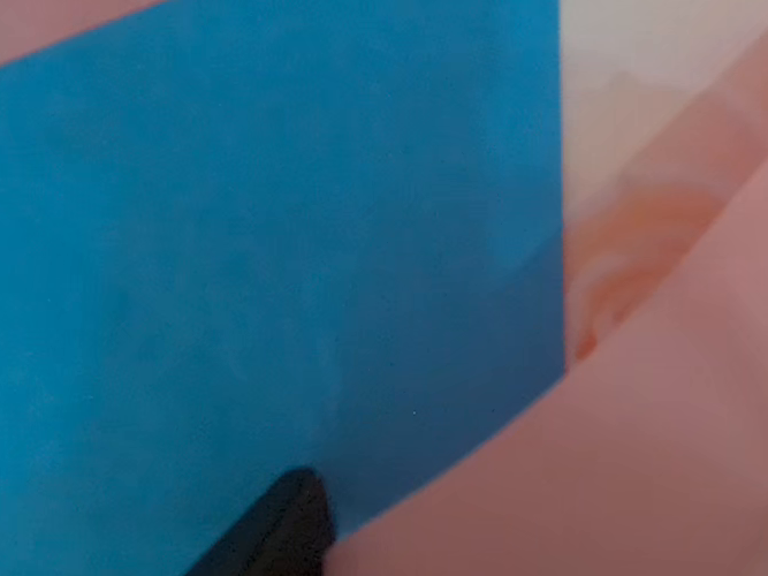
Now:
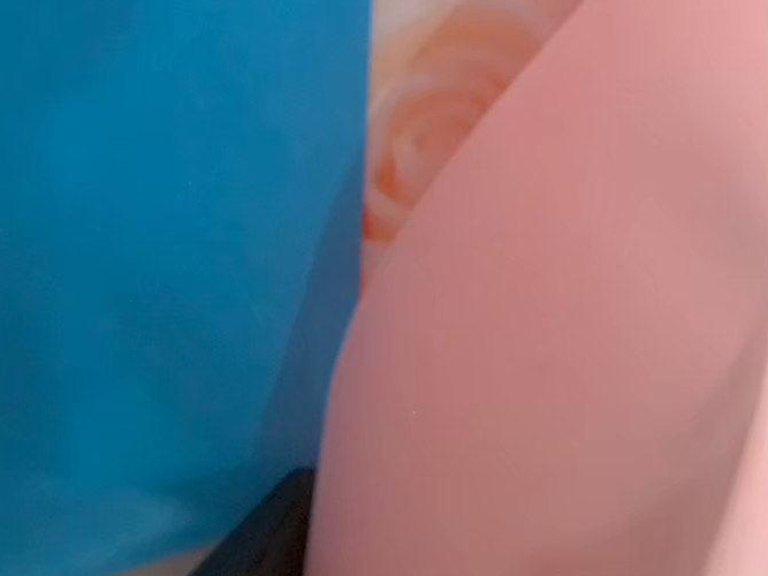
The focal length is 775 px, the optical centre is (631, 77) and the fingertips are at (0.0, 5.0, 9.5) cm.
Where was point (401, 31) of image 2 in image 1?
[593, 218]
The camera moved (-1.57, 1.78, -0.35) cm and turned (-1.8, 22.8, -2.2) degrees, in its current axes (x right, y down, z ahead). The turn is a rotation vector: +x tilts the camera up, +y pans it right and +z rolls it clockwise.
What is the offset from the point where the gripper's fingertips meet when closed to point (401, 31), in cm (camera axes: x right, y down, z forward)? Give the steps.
In image 1: (593, 218)
Lens distortion: small
With the camera's turn undone = (593, 218) rotated by (1.8, -22.8, 2.2) degrees = (255, 198)
Parallax in y = 198 - 31 = 167 px
Pixels from centre = 198 - 77 = 121 px
Depth = (focal length * move down - pixels from centre * move ahead) / parallax = (775 * 1.78 - 121 * (-0.35)) / 167 = (1379.5 - (-42.35)) / 167 = 1421.85 / 167 = 8.5 cm
Right of the camera = (x - centre x) * depth / focal length = (401 - 631) * 8.5 / 775 = -2.5 cm
Down from the camera = (y - centre y) * depth / focal length = (31 - 77) * 8.5 / 775 = -0.5 cm
Offset = (right, down, depth) - fingertips = (-2.5, -0.5, 8.5) - (0.0, 5.0, 9.5) = (-2.5, -5.5, -1.0) cm
Between the fingers? no
